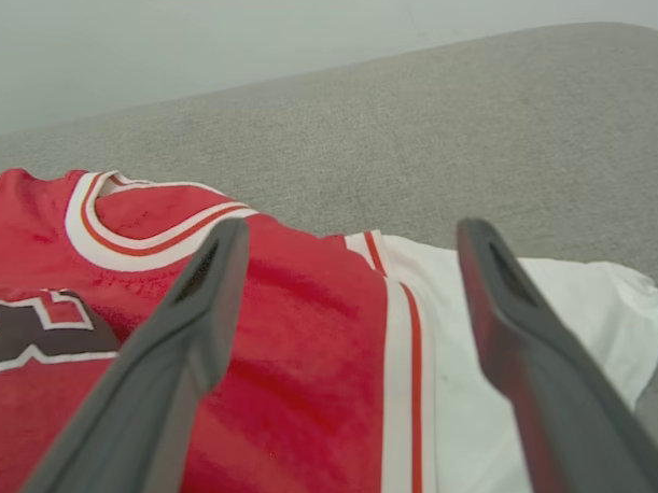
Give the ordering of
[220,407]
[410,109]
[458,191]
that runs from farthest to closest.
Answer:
1. [410,109]
2. [458,191]
3. [220,407]

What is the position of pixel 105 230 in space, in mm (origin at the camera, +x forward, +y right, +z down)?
(273, -115, -8)

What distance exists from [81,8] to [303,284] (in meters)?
0.504

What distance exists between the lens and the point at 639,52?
0.382 meters

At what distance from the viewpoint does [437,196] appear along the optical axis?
28.1cm

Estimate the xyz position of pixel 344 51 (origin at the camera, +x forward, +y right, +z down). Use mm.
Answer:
(605, 17, -232)

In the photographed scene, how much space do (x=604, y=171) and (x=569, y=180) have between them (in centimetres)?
2.1

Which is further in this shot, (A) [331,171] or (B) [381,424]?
(A) [331,171]

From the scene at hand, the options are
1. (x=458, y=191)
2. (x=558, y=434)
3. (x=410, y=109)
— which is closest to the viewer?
(x=558, y=434)

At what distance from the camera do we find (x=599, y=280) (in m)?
0.226

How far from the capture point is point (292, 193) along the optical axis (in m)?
0.301

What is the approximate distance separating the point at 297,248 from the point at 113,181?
0.162m

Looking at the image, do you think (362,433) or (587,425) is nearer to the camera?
(587,425)

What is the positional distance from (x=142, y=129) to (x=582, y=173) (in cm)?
31.0

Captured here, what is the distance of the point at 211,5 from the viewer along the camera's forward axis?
559 mm

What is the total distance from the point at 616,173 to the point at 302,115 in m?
0.206

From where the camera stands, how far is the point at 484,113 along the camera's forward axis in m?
0.334

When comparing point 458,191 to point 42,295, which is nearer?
point 42,295

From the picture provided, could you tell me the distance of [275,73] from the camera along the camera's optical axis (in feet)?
2.026

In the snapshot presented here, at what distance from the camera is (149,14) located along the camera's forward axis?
22.06 inches

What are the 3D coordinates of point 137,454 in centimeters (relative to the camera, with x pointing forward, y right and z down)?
(6.6, -2.3, 2.5)

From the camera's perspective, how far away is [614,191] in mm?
268

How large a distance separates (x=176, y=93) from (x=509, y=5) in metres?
0.408
